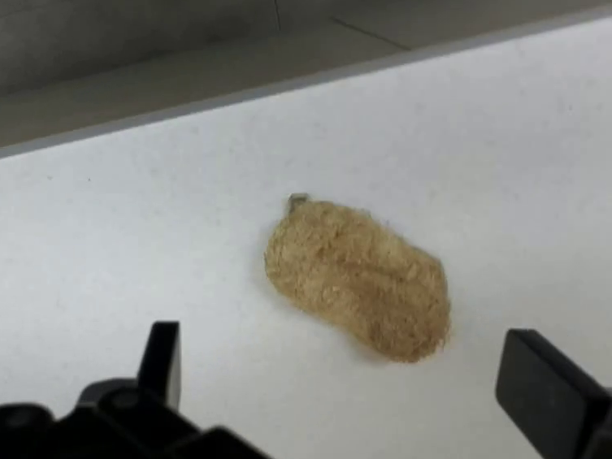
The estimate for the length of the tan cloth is 13.0 centimeters.
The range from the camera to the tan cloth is 37.1 centimeters.
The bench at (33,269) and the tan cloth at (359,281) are 21.0 centimeters apart.
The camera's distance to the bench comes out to 39.0 centimeters.
